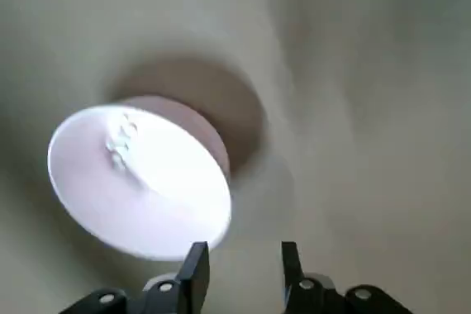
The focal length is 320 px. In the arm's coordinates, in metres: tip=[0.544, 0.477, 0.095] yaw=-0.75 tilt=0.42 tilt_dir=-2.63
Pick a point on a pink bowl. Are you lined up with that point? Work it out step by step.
Pink bowl: pixel (140, 183)
Spot straight below the gripper: (268, 158)
Error right in the picture ≈ -0.102 m
Error up in the picture ≈ -0.027 m
Picture right, in the arm's axes = (cos(yaw), sin(yaw)) = (cos(-0.75), sin(-0.75)) = (0.732, -0.682)
Picture up, in the arm's axes = (-sin(yaw), cos(yaw)) = (0.682, 0.732)
Move = error right × picture right + error up × picture up = -0.102 × (0.732, -0.682) + (-0.027) × (0.682, 0.732) = (-0.093, 0.050) m
New position = tip + move = (0.544, 0.477) + (-0.093, 0.050) = (0.451, 0.527) m
Distance to move = √((-0.093)² + 0.050²) = 0.106 m
Lined up (within 0.02 m)? 0.106 ≥ 0.02, so no
